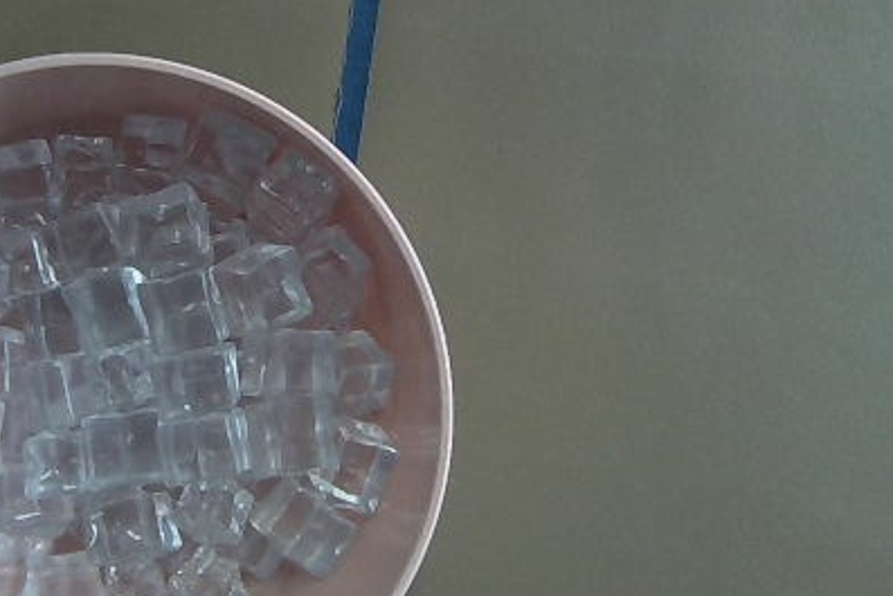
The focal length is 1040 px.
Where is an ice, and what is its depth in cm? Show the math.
Location: (262, 280)
Endpoints: (250, 246), (270, 327)
Apparent span = sqrt((270 - 250)^2 + (327 - 246)^2) = 83 px
Actual span ≈ 2.7 cm
Distance = focal length * actual span / apparent span = 1040 * 2.7 / 83 = 33.8 cm
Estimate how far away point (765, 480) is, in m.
0.389
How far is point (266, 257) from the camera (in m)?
0.331
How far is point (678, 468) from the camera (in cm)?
38.9
